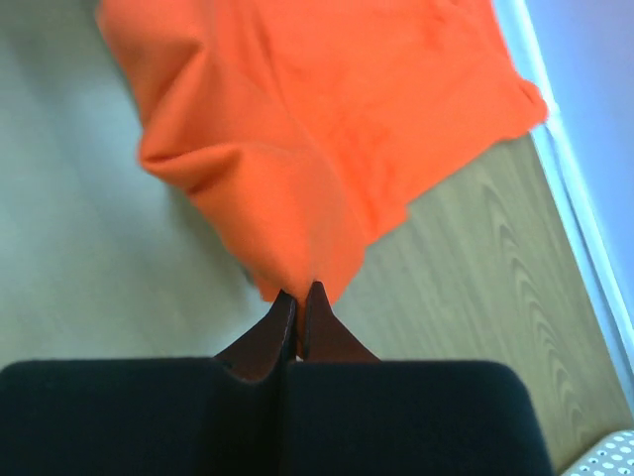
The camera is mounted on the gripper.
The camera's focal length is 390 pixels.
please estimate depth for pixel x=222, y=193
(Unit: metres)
0.161
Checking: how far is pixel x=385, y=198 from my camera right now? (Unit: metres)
0.267
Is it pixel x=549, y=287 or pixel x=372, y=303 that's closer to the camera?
pixel x=372, y=303
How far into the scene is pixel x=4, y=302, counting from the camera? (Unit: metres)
0.199
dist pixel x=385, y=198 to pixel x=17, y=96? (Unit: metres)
0.217
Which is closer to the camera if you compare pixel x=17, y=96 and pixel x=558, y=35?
pixel x=17, y=96
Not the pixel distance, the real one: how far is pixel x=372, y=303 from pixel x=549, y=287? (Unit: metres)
0.168
